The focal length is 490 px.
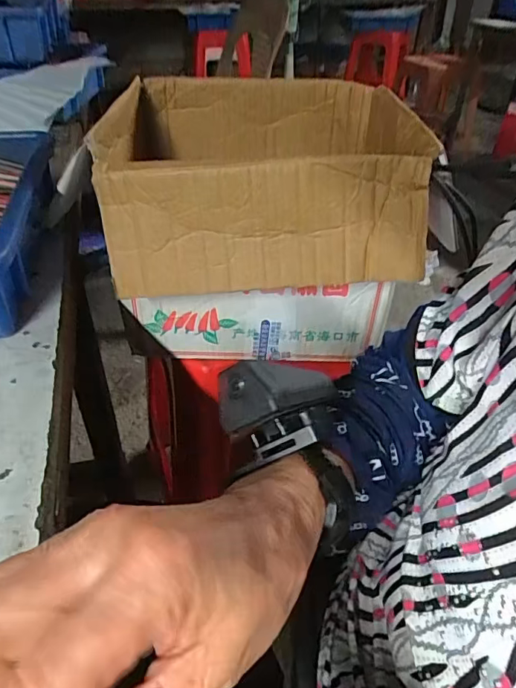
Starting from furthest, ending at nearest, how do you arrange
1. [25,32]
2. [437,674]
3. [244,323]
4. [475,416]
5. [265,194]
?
[25,32]
[244,323]
[265,194]
[475,416]
[437,674]

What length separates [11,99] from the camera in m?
0.61

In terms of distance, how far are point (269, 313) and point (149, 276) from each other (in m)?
0.14

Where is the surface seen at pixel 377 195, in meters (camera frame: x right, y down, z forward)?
(0.100, -0.124, 0.407)

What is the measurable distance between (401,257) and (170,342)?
26.3cm

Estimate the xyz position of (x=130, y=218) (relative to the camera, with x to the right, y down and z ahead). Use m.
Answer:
(-0.110, -0.108, 0.419)

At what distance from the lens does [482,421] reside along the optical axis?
0.764 ft

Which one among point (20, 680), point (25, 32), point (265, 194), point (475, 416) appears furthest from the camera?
point (25, 32)

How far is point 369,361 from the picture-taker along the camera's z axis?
347mm

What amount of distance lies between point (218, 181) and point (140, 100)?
0.25 metres

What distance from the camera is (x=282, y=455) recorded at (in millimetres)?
228

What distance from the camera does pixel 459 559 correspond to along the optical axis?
0.20 metres

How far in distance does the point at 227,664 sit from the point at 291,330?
401 millimetres

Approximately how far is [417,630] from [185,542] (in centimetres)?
13.9

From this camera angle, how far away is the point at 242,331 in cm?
53.3

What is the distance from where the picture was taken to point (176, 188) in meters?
0.40

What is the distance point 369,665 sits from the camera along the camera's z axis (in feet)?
0.82

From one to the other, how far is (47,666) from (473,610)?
0.517ft

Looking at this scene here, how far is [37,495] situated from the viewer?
0.855ft

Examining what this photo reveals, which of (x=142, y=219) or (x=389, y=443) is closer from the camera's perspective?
(x=389, y=443)

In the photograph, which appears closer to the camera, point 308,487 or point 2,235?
point 308,487

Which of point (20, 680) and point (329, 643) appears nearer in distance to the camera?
point (20, 680)

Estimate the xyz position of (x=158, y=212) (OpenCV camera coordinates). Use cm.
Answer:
(-8.5, -11.3, 41.5)
